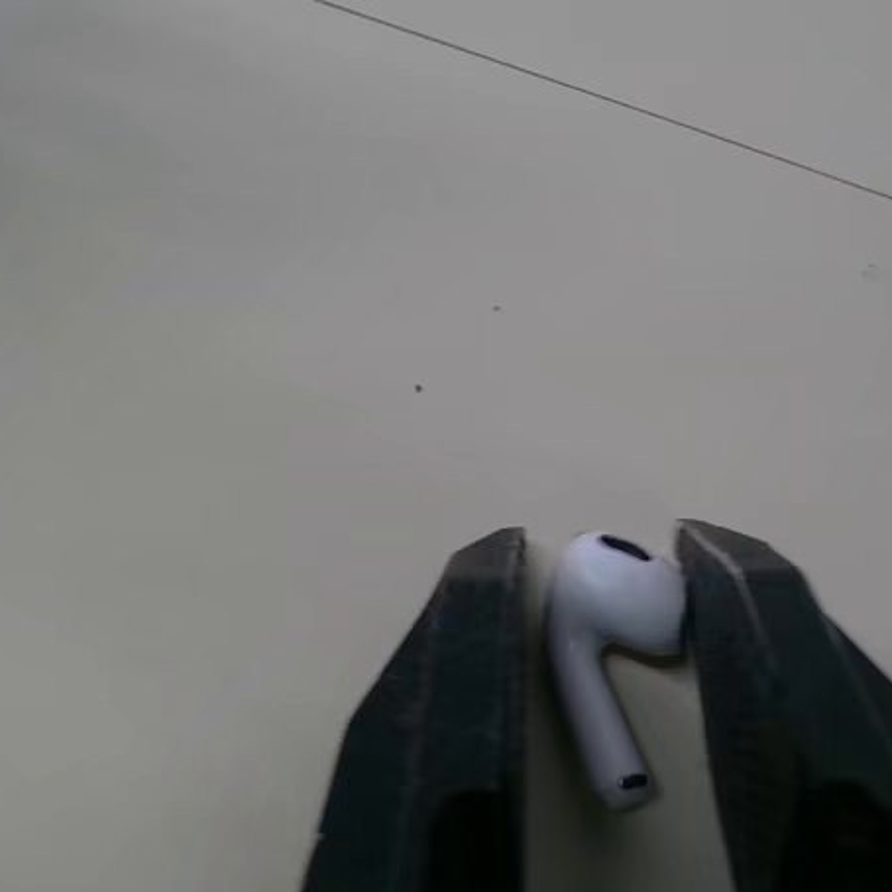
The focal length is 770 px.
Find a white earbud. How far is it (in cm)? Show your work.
Position in the image: (613, 623)
Edges: (597, 794), (625, 538)
Size in the image = sqrt((625 - 597)**2 + (794 - 538)**2) = 258 px
Actual size ~ 3.1 cm
Distance = focal length * actual size / size in the image = 770 * 3.1 / 258 = 9.3 cm
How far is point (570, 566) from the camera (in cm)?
9.4
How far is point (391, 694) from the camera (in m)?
0.067
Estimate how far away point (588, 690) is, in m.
0.090
